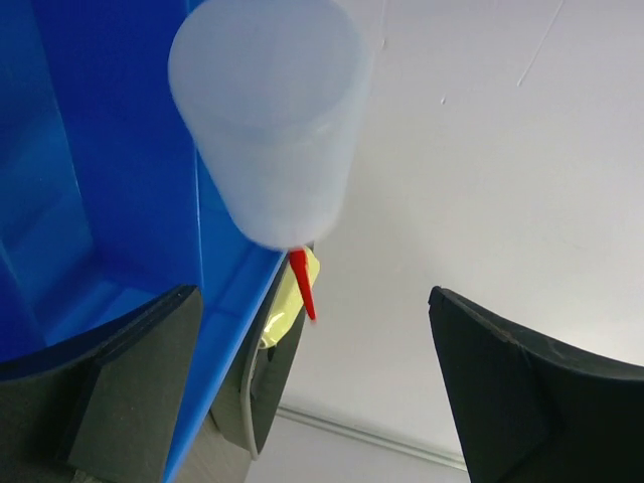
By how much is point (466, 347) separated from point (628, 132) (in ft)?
1.155

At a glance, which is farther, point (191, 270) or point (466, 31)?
point (466, 31)

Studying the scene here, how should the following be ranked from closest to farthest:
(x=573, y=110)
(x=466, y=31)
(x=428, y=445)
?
1. (x=466, y=31)
2. (x=573, y=110)
3. (x=428, y=445)

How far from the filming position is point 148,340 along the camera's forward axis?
0.334ft

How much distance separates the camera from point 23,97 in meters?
0.143

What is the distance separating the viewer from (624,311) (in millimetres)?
500

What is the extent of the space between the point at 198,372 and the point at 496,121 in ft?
1.111

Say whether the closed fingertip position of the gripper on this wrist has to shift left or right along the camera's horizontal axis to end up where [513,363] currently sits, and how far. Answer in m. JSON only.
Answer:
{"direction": "right", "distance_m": 0.045}

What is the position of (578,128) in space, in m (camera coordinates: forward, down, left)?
(0.354, -0.104, -0.231)

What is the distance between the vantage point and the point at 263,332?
37.6 cm

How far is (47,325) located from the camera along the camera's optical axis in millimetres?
180

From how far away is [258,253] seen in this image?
0.251 meters

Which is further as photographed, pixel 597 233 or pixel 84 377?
pixel 597 233

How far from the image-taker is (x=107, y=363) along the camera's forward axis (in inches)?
3.23

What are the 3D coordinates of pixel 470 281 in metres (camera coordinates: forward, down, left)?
(0.535, 0.051, -0.200)

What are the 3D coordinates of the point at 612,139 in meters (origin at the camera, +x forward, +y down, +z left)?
(0.353, -0.094, -0.262)

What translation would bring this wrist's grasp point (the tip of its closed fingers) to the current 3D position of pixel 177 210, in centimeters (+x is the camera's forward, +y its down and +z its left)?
(2.4, -3.3, 6.1)

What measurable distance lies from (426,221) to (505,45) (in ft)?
0.692

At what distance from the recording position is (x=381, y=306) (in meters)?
0.628

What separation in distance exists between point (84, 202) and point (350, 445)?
103.7cm

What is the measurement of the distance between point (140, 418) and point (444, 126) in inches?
14.44

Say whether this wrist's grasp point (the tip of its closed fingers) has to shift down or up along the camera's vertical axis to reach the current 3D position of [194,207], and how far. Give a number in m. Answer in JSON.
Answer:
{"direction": "up", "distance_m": 0.034}

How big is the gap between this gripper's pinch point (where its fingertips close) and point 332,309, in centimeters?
53.0

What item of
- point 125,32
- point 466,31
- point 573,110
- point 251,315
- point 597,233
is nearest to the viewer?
point 125,32

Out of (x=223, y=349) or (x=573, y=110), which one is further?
(x=573, y=110)

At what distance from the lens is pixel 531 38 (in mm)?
313

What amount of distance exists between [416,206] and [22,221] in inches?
15.31
